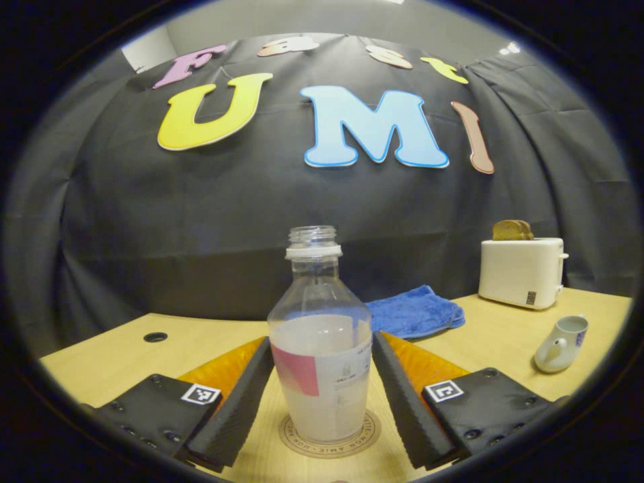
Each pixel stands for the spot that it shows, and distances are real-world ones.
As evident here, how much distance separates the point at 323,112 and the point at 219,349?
67.8 centimetres

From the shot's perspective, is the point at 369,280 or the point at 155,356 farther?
the point at 369,280

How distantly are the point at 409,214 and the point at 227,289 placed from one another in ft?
1.606

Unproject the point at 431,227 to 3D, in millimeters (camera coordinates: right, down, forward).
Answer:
(288, -42, 510)

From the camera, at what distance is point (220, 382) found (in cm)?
7.5

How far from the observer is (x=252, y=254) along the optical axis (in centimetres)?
46.4

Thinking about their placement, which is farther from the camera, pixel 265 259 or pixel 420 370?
pixel 265 259

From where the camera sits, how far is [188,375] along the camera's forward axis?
75 millimetres

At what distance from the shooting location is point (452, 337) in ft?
1.010

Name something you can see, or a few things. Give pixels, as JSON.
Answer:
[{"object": "teapot", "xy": [559, 343]}, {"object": "clear water bottle", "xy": [320, 349]}, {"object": "round coaster", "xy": [298, 441]}]

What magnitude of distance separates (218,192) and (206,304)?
0.313 metres

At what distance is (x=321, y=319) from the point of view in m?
0.111

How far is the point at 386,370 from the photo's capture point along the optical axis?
0.321ft

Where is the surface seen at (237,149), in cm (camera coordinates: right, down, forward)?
(-20.9, -26.4, 46.3)

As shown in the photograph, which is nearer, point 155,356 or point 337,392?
point 337,392

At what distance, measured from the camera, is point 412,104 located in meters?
0.518

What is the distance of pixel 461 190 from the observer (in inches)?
20.69

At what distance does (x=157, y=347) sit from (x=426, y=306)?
1.912ft
